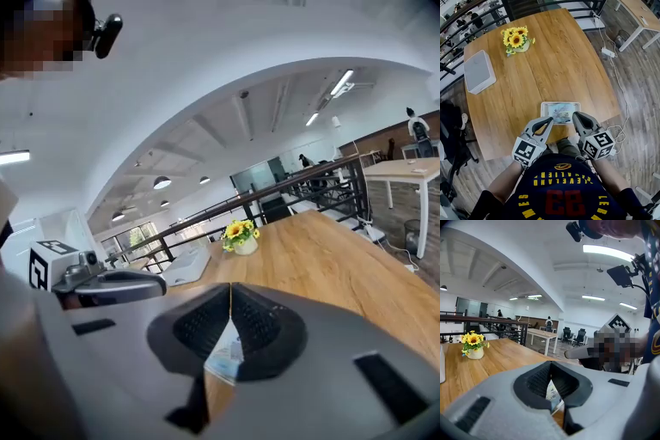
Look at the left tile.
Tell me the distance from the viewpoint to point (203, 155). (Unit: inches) 232.6 in
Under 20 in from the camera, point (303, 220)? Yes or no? no
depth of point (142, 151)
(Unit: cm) 153.0 cm
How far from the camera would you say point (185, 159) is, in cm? 541.0 cm
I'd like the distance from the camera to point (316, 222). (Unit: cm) 57.8 cm
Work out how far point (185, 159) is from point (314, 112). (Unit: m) 6.212 m
